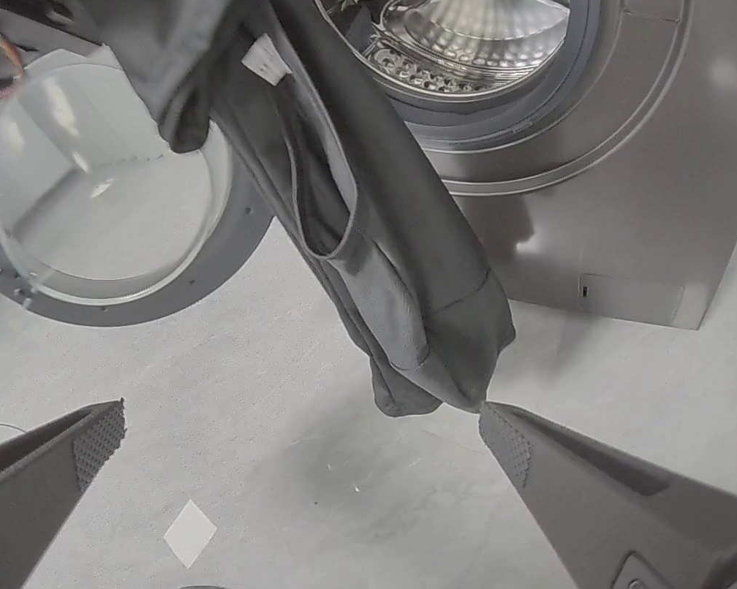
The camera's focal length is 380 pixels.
Are the camera and pixel (425, 104) separated by more than 28 cm? Write 1 for yes and 0 for no.
=> 1
camera to pixel (613, 245) distance pls
No need to be exact. Answer in a sentence.
=> The depth is 40 cm.
Calculate the distance from pixel (97, 249) to pixel (425, 104). No need to be exact. Tell me briefly.
=> approx 45 cm
Which one's nearer, pixel (420, 459) or pixel (97, 249)? Answer in a sentence.
=> That would be pixel (97, 249).
Measure pixel (552, 394) to pixel (613, 245), straight line. No need to be exact. Tell me briefly.
=> Best guess: 21 cm.
how far away is pixel (436, 42) from the camera in this shot
No need to be exact. Tell me briefly.
=> 55 cm, roughly.
What is the true 3D distance from pixel (436, 42) to pixel (420, 459)? No need to be exact. Answer in a sentence.
=> I'd say 64 cm.
